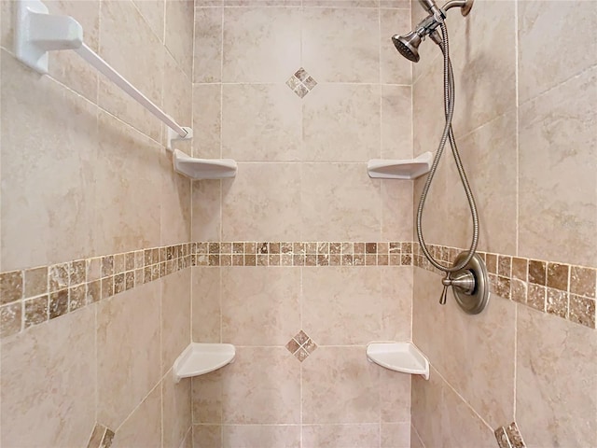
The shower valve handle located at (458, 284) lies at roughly 36.1 inches from the camera.
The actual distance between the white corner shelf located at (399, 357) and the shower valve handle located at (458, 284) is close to 19.2 inches.
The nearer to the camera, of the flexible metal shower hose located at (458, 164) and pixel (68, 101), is pixel (68, 101).
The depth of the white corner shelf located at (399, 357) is 49.6 inches.
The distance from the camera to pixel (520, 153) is 29.9 inches.
